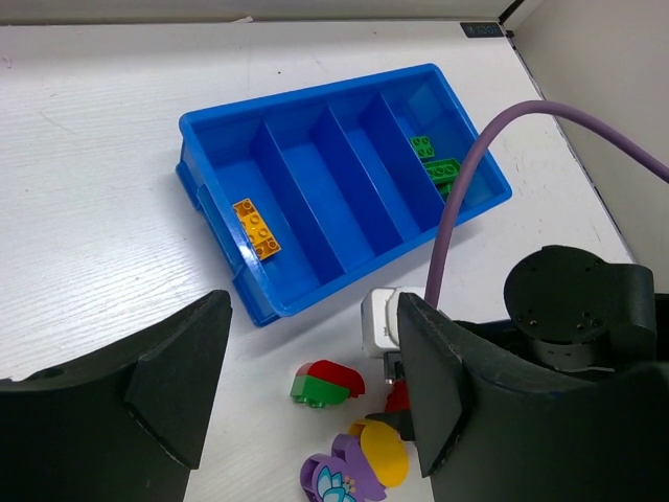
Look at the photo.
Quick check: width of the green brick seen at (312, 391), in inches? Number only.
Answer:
1.0
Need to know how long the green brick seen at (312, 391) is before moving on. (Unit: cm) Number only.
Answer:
4.9
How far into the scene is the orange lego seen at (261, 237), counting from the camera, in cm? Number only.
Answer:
41.7
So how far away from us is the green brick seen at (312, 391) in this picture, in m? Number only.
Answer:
0.381
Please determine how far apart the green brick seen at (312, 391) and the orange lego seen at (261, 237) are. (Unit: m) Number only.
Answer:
0.157
